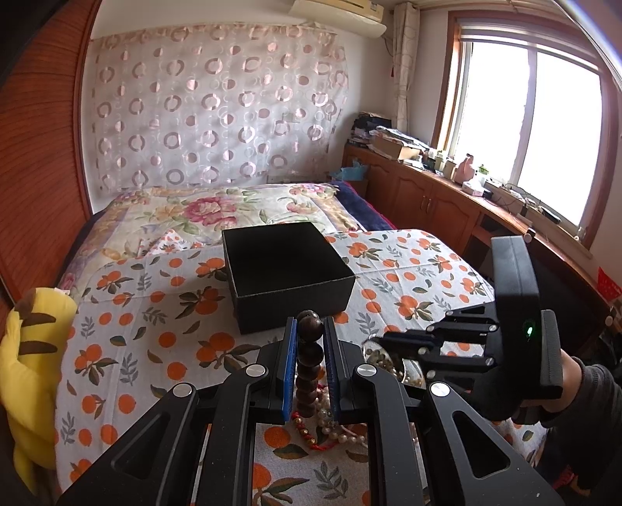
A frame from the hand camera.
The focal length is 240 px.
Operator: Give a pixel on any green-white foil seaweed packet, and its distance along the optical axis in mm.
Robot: No green-white foil seaweed packet in view, so I can't say.
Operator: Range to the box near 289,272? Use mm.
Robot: 326 mm
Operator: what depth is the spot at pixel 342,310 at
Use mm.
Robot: 282 mm
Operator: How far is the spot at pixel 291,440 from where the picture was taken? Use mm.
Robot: 159 mm
